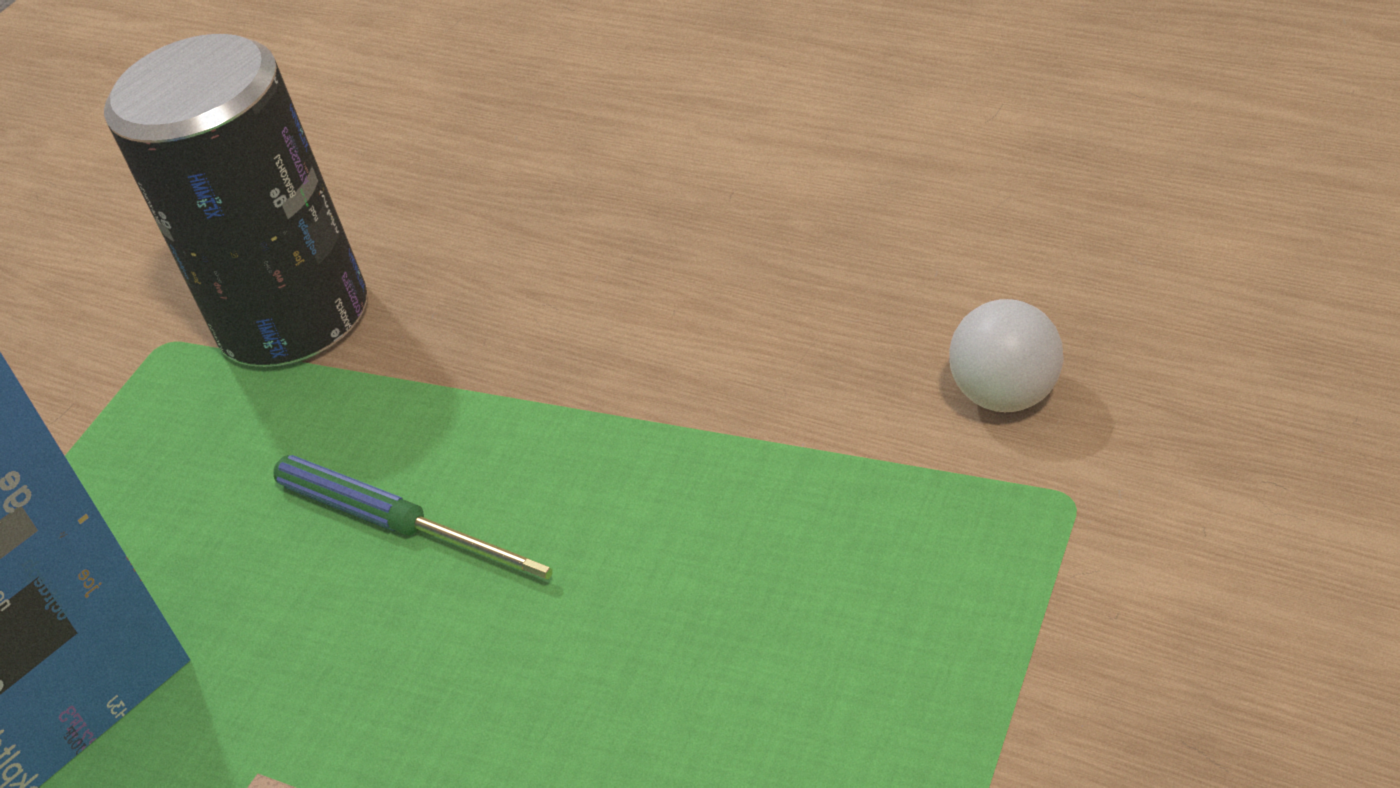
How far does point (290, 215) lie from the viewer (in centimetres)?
66.9

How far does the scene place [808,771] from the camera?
0.532m

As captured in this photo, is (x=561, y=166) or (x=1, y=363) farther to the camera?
(x=561, y=166)

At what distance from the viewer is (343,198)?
0.791 m

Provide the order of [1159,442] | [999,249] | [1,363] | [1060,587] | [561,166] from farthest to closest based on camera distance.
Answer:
[561,166] > [999,249] > [1159,442] > [1060,587] > [1,363]

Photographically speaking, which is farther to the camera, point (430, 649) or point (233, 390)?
point (233, 390)

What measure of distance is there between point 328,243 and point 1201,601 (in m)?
0.359

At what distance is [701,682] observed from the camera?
0.563m

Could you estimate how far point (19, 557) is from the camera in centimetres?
53.7

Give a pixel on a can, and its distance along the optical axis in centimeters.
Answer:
(238, 197), 65.1 centimeters

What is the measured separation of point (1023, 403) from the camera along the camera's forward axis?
60.7cm

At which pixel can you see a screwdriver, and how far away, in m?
(385, 509), 0.627 m

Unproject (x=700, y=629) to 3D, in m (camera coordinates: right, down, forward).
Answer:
(0.000, 0.078, 0.578)

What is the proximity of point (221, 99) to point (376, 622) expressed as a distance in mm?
199

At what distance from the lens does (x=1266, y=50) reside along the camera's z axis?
75.1 centimetres

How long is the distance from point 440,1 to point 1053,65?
1.063ft

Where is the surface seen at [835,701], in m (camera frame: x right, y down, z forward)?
(0.043, 0.097, 0.549)

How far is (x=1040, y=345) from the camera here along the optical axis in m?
0.599

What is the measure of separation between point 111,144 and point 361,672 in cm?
38.6
